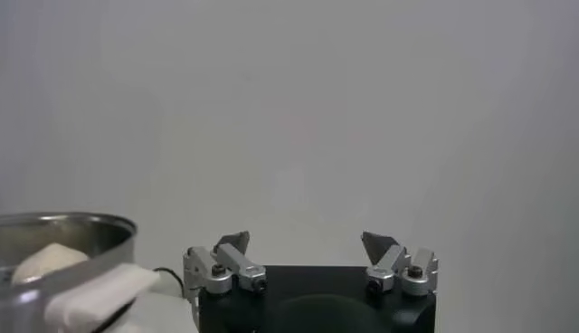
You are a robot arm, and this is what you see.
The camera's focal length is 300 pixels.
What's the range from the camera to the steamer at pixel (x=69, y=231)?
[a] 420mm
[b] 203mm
[a]

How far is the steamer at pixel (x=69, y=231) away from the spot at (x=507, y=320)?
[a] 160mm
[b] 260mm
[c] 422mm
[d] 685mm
[d]

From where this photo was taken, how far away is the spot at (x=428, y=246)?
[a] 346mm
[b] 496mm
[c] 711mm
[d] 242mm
[b]

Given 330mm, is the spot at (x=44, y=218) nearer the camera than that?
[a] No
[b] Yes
[a]

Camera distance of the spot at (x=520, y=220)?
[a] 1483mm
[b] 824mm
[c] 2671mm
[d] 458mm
[d]

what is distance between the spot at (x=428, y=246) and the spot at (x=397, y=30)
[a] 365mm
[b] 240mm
[a]

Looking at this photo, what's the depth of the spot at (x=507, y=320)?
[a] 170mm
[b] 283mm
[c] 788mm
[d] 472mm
[d]

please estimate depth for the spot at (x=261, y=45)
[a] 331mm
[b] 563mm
[b]

